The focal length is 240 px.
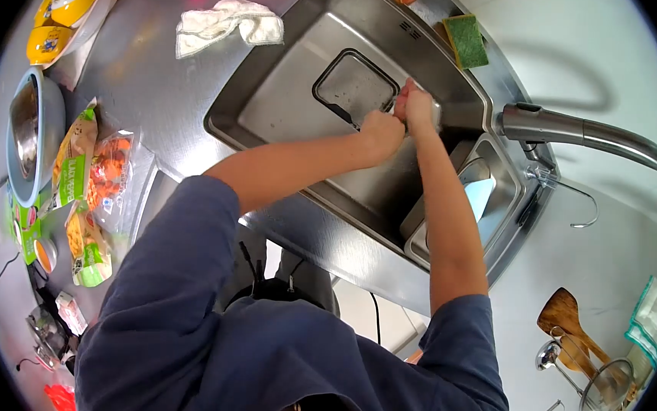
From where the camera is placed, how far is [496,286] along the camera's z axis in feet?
1.602

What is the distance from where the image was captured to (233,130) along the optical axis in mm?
490

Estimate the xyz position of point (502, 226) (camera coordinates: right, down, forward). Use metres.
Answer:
(0.485, 0.057, 0.523)

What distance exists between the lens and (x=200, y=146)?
1.129ft

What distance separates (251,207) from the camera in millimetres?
238

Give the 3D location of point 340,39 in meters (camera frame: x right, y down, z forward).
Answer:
(0.029, -0.422, 0.489)

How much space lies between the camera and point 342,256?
463 millimetres

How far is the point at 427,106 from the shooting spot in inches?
14.19

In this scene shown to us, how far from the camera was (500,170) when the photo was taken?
1.839 feet

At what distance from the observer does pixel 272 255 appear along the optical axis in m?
0.719

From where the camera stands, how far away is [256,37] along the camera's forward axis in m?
0.295

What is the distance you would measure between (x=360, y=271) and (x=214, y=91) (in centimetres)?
44.0

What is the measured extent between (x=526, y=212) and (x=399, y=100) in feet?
1.681

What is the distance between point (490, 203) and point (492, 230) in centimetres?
9.5

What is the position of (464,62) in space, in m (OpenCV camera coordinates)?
(0.262, -0.280, 0.338)
